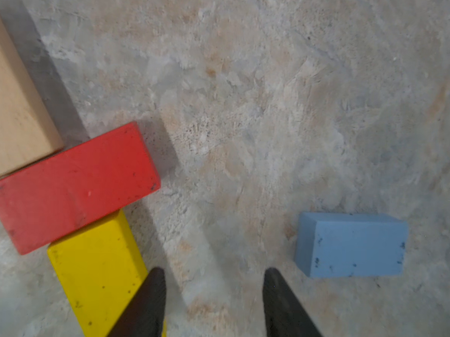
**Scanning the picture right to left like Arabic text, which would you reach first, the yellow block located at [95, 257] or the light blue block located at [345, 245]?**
The light blue block

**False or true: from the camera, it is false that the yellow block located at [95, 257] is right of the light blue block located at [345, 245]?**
True

